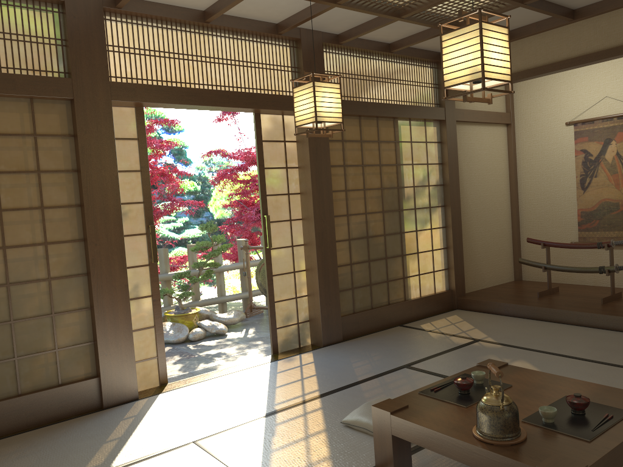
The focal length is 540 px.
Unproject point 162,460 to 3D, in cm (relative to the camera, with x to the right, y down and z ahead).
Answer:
(-83, 127, 301)

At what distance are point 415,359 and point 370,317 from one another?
1.12 metres

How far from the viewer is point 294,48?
5.05 metres

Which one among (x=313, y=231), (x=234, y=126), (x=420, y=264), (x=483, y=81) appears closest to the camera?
(x=483, y=81)

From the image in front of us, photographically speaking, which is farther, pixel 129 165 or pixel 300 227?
pixel 300 227

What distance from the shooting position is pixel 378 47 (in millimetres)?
5597

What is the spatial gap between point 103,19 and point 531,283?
5.75 metres

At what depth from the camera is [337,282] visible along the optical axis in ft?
17.2

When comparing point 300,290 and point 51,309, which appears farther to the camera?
point 300,290

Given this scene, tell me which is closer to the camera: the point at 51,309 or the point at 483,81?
the point at 483,81

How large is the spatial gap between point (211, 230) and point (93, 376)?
111 inches

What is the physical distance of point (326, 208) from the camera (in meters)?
5.17

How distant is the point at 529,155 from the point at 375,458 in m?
5.44

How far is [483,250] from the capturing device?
6.84 m

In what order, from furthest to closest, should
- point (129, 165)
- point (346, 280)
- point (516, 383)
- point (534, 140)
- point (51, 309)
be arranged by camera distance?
point (534, 140) → point (346, 280) → point (129, 165) → point (51, 309) → point (516, 383)

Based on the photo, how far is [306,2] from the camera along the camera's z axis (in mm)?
4354

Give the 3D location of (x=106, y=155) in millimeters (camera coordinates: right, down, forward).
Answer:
(-1483, -566, 3909)

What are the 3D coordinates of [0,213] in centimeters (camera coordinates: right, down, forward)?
(-206, -13, 357)

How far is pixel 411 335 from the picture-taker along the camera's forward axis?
530 centimetres

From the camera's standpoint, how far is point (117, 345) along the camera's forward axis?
156 inches

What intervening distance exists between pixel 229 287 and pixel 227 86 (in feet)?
23.9

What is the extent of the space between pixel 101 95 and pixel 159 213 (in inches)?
142

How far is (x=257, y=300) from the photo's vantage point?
9.09m
